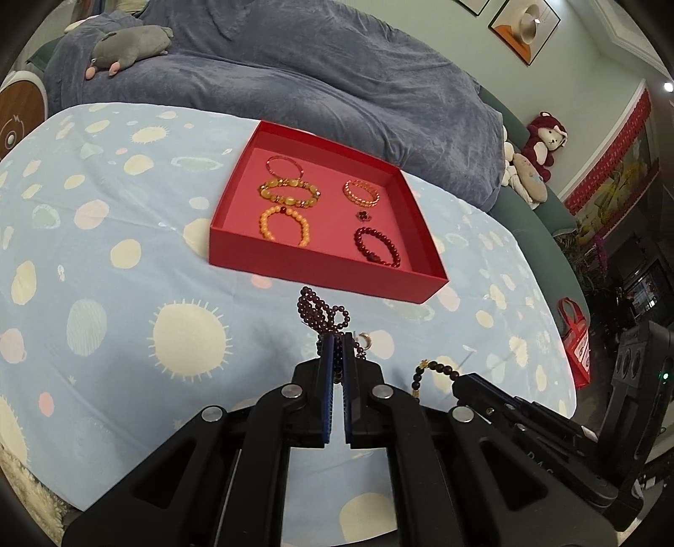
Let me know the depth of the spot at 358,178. 417 millimetres or so.
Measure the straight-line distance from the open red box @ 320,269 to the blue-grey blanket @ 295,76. Approximately 1056 millimetres.
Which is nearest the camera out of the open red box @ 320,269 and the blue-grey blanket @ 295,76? It's the open red box.
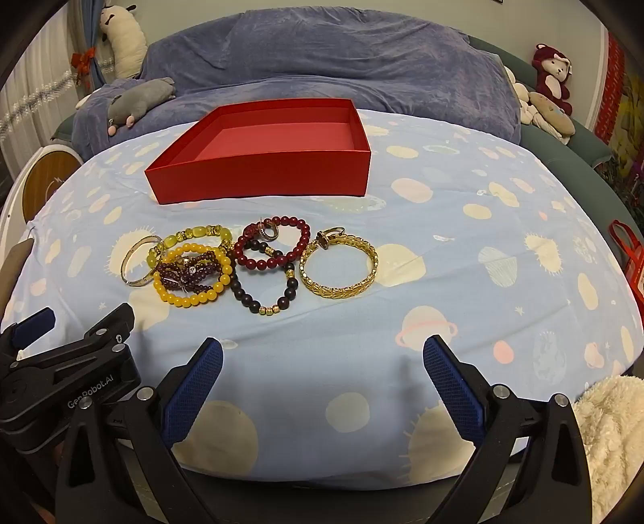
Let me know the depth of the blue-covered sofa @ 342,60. 909 millimetres or so.
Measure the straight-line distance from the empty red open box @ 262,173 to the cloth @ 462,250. Approximately 197 millimetres.
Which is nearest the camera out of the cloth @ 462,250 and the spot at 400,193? It's the cloth @ 462,250.
